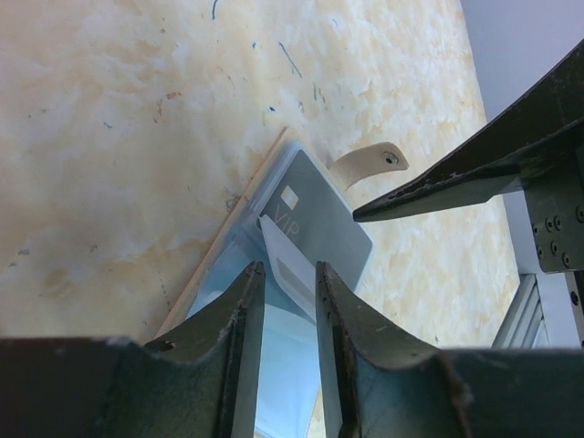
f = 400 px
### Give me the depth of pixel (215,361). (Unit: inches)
2.5 inches

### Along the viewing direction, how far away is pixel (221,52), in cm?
19.8 centimeters

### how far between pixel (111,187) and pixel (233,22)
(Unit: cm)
11.3 centimeters

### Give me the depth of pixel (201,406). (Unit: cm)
5.4 centimeters

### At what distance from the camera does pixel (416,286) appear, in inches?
12.9 inches

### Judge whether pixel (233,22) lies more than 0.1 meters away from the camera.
yes

